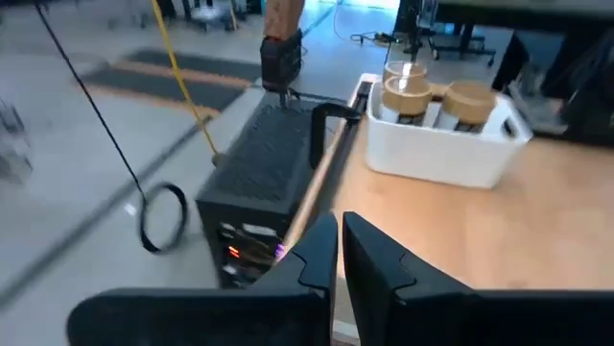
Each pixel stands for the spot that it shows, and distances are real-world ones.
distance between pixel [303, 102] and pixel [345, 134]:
712 millimetres
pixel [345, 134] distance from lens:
484 millimetres
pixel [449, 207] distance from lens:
383 millimetres
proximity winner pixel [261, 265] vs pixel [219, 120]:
pixel [261, 265]
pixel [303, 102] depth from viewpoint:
1160 millimetres
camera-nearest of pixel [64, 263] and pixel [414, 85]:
pixel [414, 85]
